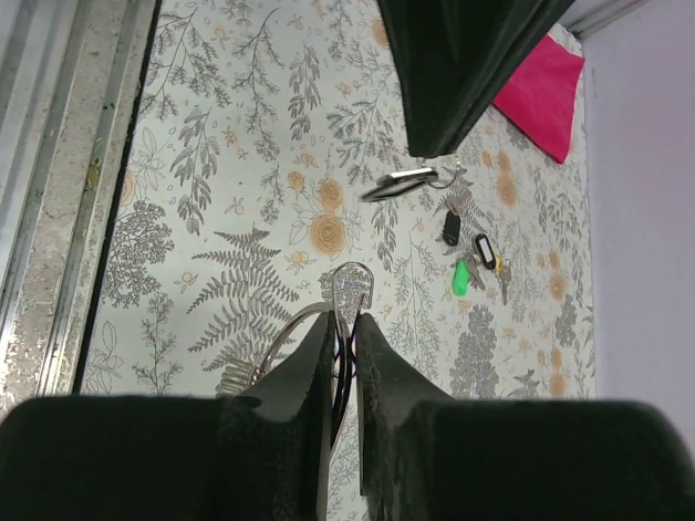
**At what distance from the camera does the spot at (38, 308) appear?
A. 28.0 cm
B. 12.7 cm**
A.

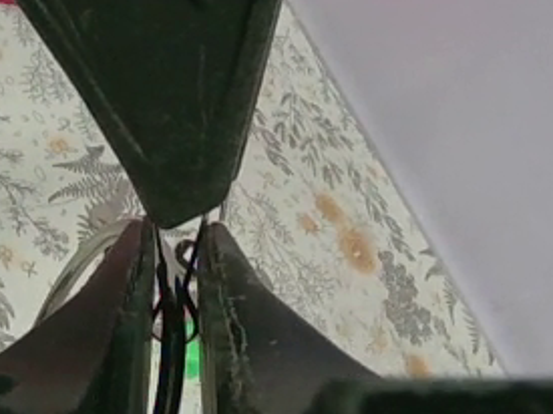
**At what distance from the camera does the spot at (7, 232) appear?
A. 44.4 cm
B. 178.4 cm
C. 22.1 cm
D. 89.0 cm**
A.

